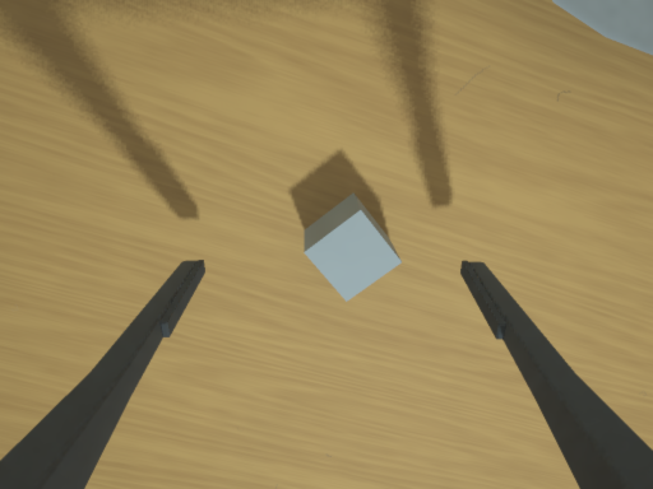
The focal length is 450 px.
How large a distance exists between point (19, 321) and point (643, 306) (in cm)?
27.4

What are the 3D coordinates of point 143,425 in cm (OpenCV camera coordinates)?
(-8.7, 8.6, 21.4)

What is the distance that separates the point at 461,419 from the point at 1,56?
0.797 ft

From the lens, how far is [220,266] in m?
0.188

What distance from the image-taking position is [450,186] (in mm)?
181

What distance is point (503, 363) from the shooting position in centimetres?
21.1

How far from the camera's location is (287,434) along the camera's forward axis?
22.0 centimetres

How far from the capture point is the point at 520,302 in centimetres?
20.0

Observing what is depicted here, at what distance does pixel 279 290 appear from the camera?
193 mm

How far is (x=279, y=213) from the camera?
18.2cm

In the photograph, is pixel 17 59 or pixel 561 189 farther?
pixel 561 189

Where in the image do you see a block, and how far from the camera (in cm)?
(350, 247), 16.1 cm

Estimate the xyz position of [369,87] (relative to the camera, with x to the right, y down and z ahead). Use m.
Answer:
(0.016, -0.058, 0.167)

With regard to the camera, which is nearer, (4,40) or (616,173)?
(4,40)

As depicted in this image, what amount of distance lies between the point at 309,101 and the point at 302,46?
0.061 feet

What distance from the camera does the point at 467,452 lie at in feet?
0.750

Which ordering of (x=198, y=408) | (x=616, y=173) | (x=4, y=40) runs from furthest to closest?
1. (x=198, y=408)
2. (x=616, y=173)
3. (x=4, y=40)

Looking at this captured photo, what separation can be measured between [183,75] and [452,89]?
9.8cm
